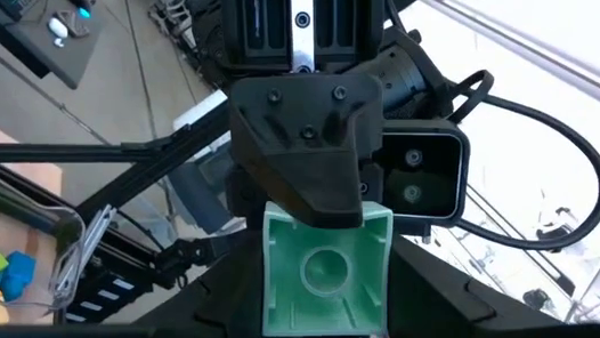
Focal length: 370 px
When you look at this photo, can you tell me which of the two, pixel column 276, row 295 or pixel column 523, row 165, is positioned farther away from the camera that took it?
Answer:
Pixel column 523, row 165.
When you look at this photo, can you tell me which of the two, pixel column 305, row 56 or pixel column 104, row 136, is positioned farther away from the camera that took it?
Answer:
Pixel column 104, row 136.
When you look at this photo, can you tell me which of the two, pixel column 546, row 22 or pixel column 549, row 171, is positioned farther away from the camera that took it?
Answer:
Pixel column 549, row 171.
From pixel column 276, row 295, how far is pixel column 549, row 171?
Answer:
Roughly 12.1 feet.
